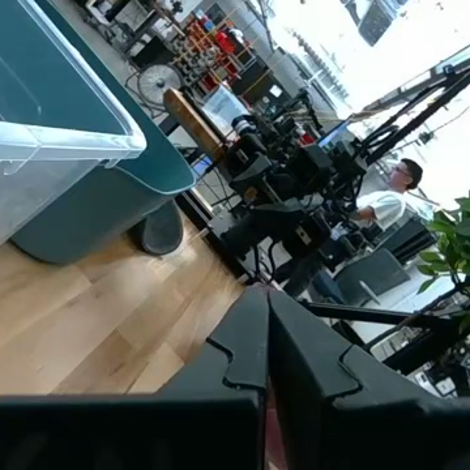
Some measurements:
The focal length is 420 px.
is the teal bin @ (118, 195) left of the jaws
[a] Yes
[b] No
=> [a]
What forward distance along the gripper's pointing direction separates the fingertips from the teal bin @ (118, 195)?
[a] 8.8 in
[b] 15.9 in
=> [a]
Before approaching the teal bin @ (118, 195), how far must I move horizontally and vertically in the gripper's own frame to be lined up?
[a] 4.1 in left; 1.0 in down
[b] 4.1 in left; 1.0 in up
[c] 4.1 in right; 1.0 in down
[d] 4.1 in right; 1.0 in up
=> [a]
